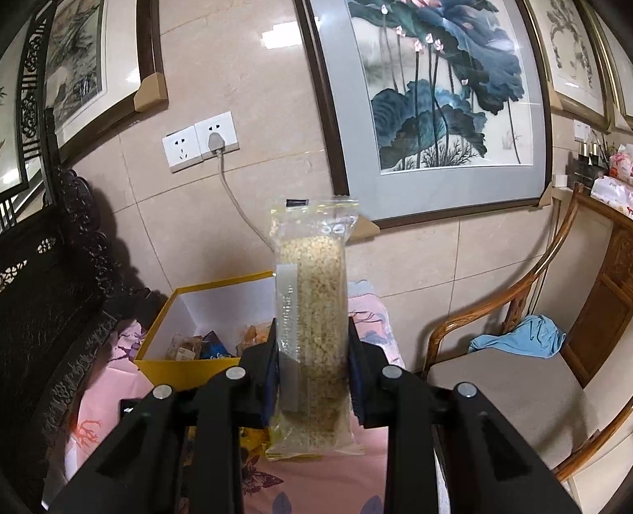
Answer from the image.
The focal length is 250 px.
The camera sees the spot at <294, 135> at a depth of 46.9 cm.
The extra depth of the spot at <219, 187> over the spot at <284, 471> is 26.1 cm.
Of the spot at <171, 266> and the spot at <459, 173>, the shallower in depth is the spot at <459, 173>.
